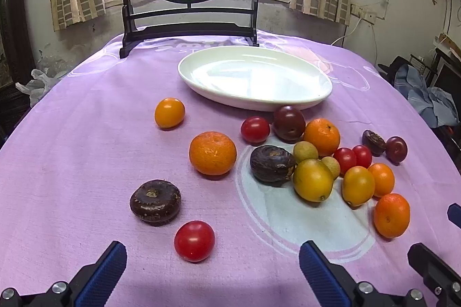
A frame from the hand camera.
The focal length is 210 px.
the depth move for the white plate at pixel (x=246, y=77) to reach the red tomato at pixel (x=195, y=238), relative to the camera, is closer
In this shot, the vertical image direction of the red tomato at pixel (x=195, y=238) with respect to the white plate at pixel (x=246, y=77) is down.
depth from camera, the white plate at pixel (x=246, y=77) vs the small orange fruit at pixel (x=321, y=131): farther
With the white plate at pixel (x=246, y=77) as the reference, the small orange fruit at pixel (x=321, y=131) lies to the right in the picture.
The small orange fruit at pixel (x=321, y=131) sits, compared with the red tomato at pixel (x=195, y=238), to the right in the photo.
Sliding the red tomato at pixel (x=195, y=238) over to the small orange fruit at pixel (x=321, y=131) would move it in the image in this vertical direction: up.
